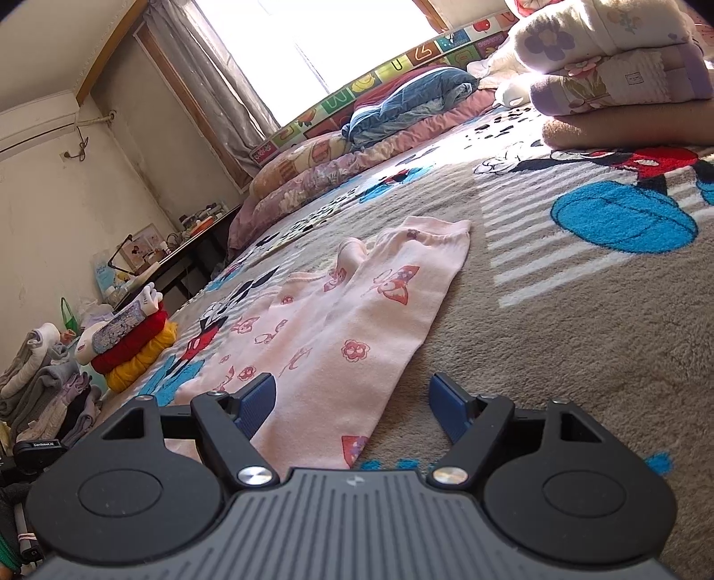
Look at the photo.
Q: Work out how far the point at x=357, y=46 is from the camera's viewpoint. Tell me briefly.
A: Roughly 1332 mm from the viewpoint.
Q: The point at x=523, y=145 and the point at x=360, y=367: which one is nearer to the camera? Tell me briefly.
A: I'd say the point at x=360, y=367.
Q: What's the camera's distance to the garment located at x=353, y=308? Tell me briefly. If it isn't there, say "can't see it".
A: Close to 207 mm.
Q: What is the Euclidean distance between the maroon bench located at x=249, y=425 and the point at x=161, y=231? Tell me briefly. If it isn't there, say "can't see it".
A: can't see it
